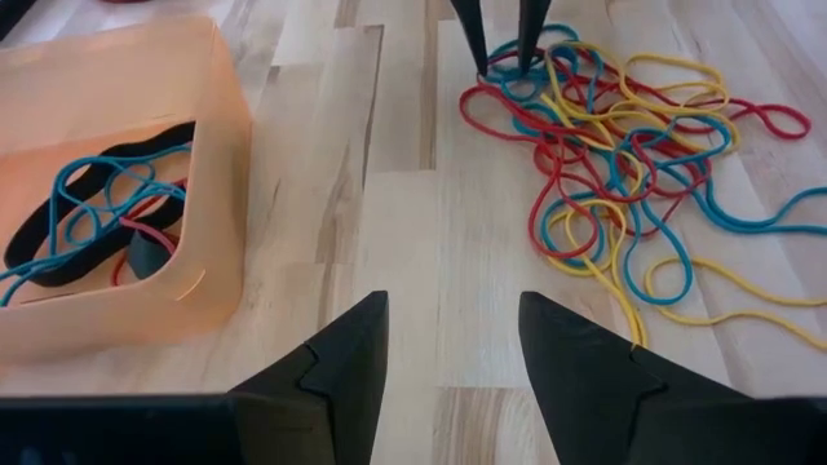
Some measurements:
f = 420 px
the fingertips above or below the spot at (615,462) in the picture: above
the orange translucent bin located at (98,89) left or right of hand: left
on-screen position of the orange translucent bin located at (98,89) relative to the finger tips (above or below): above
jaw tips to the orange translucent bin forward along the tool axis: 195 mm
